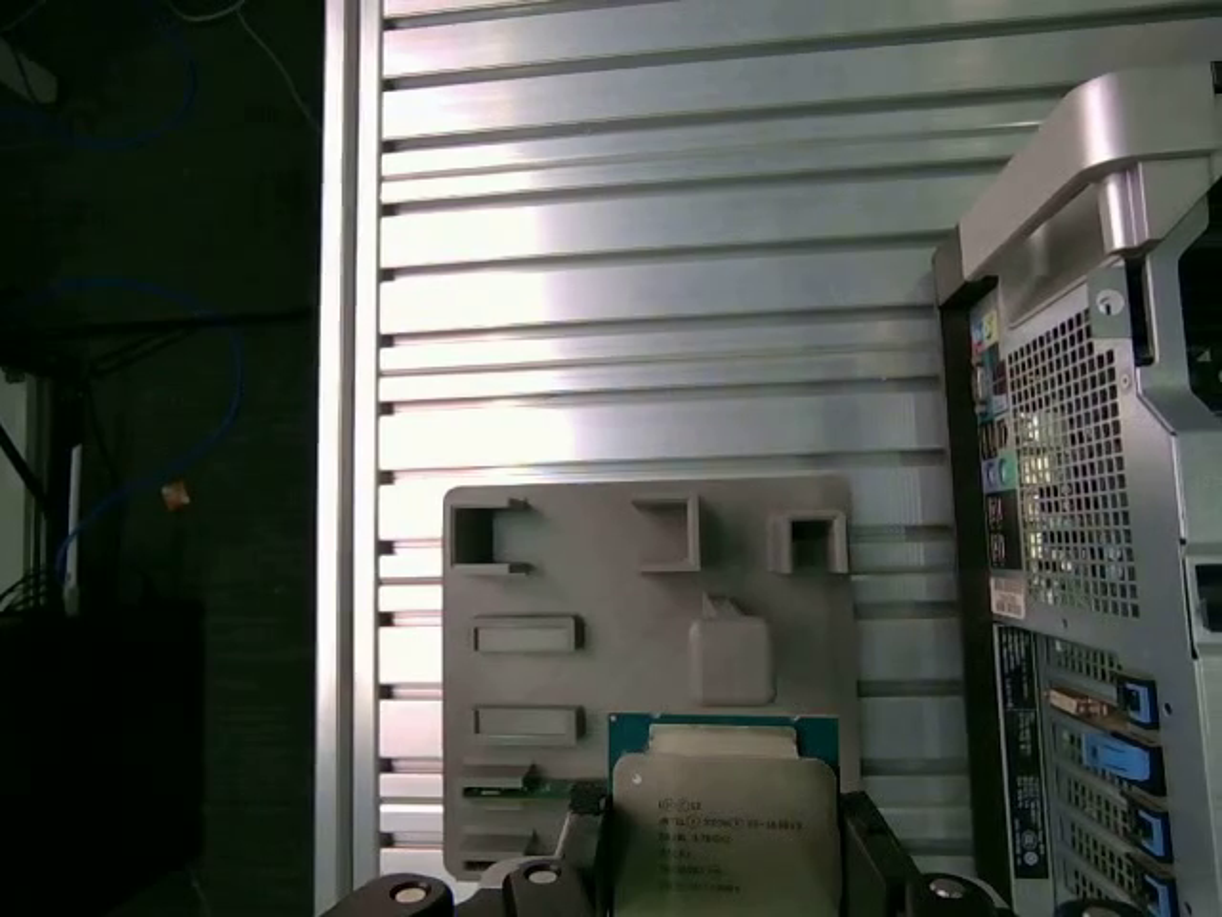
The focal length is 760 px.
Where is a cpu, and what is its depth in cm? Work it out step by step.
Location: (726, 826)
Endpoints: (611, 819), (839, 819)
Apparent size = 839 − 611 = 228 px
Real size ≈ 4.4 cm
Depth = focal length × real size / apparent size = 760 × 4.4 / 228 = 14.7 cm
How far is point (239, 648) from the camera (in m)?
1.378
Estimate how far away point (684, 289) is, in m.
0.415
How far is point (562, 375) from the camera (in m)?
0.417
